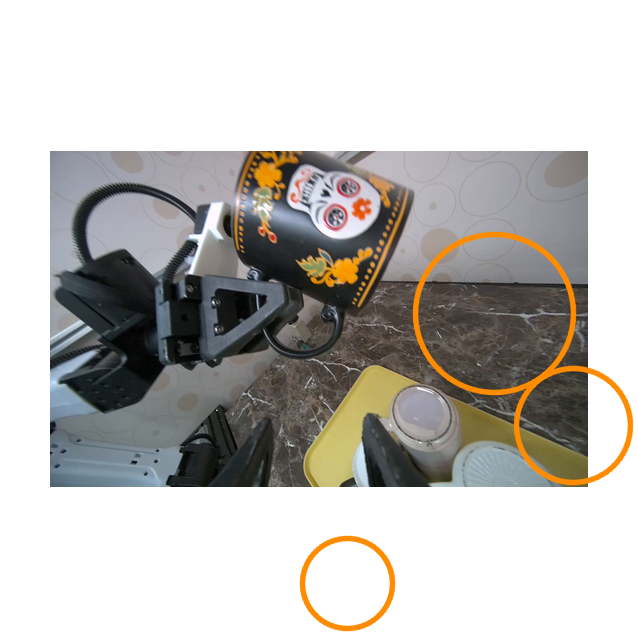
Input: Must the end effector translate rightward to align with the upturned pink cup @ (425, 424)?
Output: Yes
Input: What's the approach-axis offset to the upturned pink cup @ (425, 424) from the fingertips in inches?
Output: 3.7 inches
